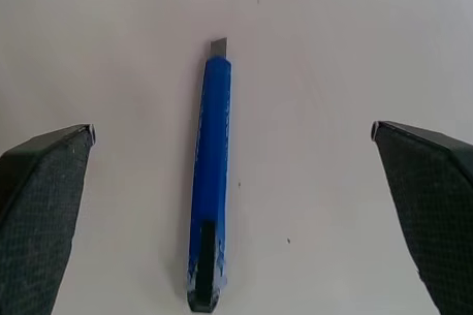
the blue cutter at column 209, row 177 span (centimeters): 13
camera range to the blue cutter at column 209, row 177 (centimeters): 18
